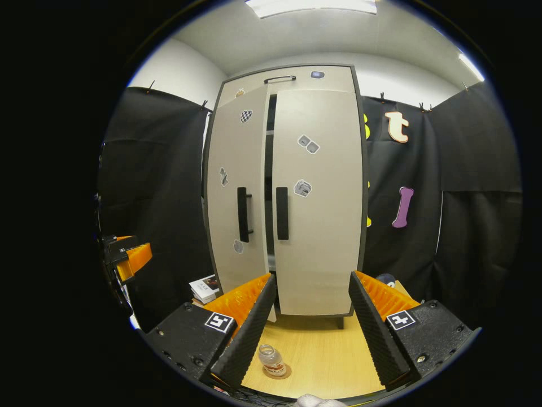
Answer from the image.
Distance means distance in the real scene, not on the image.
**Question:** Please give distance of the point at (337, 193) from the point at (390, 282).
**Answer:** 44.1 centimeters

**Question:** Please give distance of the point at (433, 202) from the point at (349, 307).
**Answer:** 91.5 centimeters

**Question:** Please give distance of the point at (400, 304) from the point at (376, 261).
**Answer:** 99.8 centimeters

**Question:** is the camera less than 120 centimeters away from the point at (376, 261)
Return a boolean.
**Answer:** True

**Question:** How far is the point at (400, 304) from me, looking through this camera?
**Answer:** 6.3 centimeters

